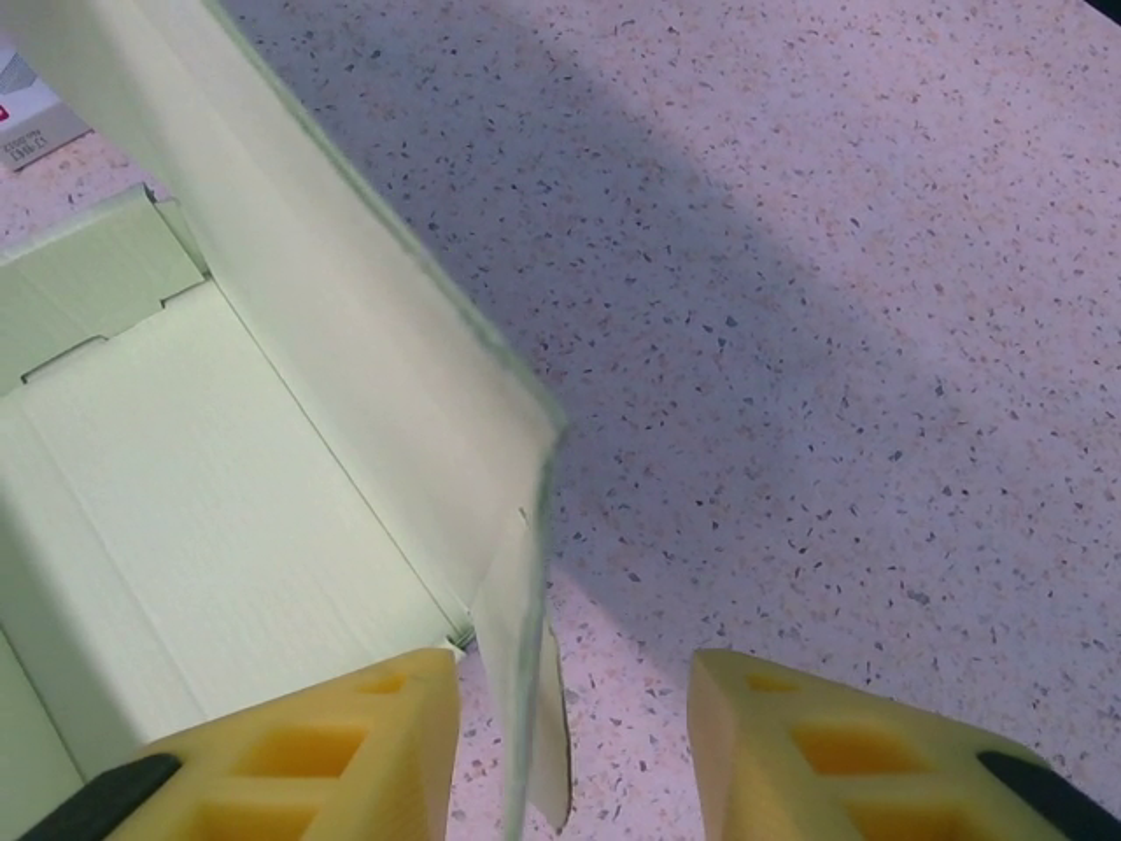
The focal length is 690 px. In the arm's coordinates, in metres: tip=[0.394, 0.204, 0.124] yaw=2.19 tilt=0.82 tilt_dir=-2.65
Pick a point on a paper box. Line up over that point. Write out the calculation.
Paper box: at (277, 447)
Spot straight below the gripper: (521, 679)
Error right in the image ≈ -0.076 m
Error up in the image ≈ 0.068 m
Image right, in the arm's axes = (cos(yaw), sin(yaw)) = (cos(2.19), sin(2.19)) = (-0.580, 0.814)
Image up, in the arm's axes = (-sin(yaw), cos(yaw)) = (-0.814, -0.580)
Move = error right × image right + error up × image up = -0.076 × (-0.580, 0.814) + 0.068 × (-0.814, -0.580) = (-0.011, -0.101) m
New position = tip + move = (0.394, 0.204) + (-0.011, -0.101) = (0.383, 0.103) m
Length of the move = √((-0.011)² + (-0.101)²) = 0.102 m
Already lined up (within 0.02 m)? 0.102 ≥ 0.02, so no
